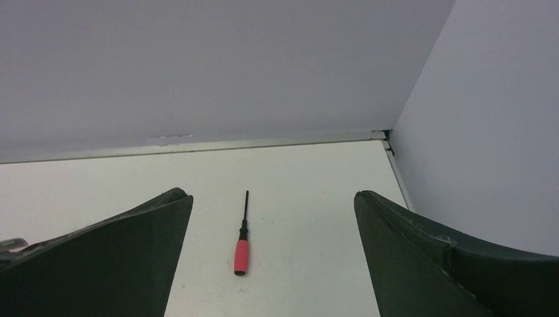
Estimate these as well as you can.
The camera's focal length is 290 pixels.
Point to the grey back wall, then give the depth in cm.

x=218, y=66, 49.1 cm

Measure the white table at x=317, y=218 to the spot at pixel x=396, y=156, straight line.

26.6 cm

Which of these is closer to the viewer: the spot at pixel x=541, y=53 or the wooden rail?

The camera can't see the wooden rail from here.

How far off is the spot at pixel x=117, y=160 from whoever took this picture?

60.5 cm

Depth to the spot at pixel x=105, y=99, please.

52.7 cm

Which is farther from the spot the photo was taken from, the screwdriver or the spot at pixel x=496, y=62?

the screwdriver

